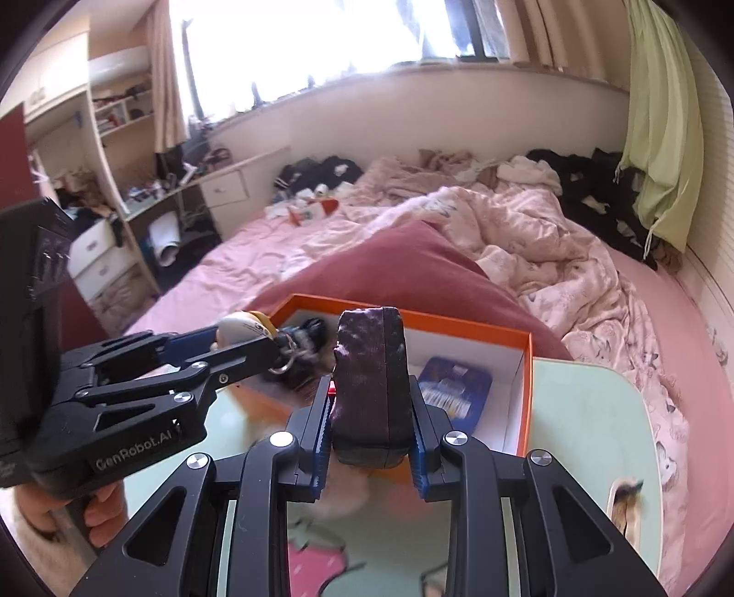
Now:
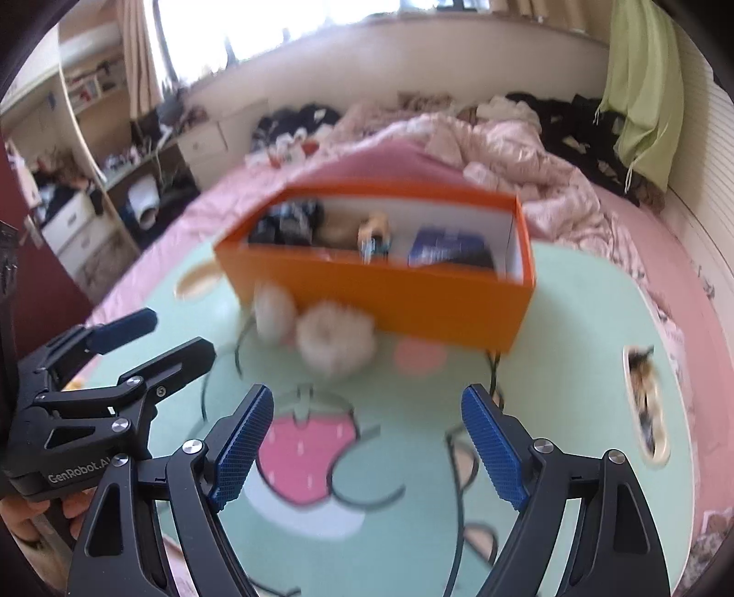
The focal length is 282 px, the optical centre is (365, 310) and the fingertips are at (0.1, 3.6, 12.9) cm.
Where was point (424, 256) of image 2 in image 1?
[425, 393]
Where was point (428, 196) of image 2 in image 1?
[440, 329]
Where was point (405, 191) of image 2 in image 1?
[416, 319]
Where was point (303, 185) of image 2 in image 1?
[312, 298]
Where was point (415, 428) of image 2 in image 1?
[397, 567]
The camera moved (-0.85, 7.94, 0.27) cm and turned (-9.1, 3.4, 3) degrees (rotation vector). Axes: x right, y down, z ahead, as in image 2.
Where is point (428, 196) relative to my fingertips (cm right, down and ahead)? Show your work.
Same point in image 1: (440, 329)
Lens distortion: too large to triangulate
Depth by eye ≈ 24.2 cm
Right of the camera ≈ 5.8 cm
Down from the camera ≈ -10.5 cm
Offset = (right, down, depth) − fingertips = (5.8, -10.5, 24.2) − (0.1, 3.6, 12.9) = (5.7, -14.1, 11.3) cm
If I closed now, would that point be between the fingertips? no
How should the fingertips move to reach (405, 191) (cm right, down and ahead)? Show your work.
Same point in image 1: (416, 319)
Lens distortion: too large to triangulate
Depth by eye ≈ 24.6 cm
Right of the camera ≈ 3.7 cm
Down from the camera ≈ -11.1 cm
Offset = (right, down, depth) − fingertips = (3.7, -11.1, 24.6) − (0.1, 3.6, 12.9) = (3.6, -14.7, 11.7) cm
If I closed now, would that point be between the fingertips? no
